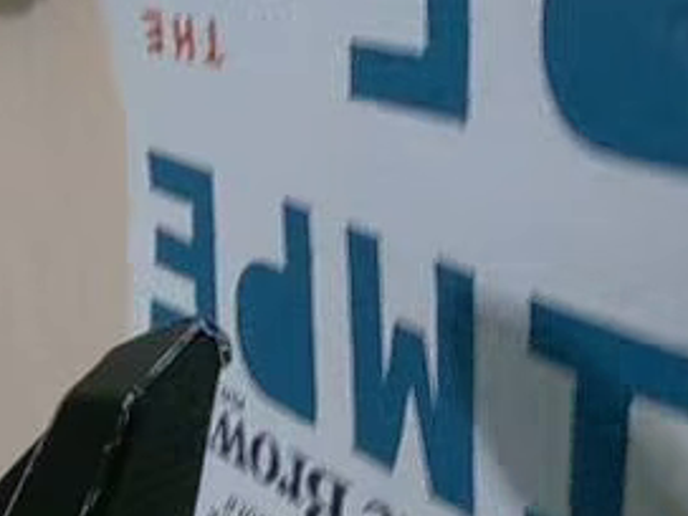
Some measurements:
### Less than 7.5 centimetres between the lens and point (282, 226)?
No.

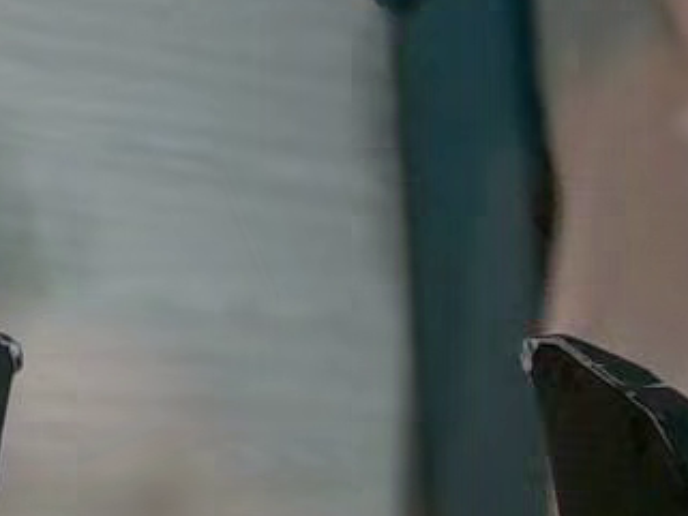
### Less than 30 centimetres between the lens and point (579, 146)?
No.

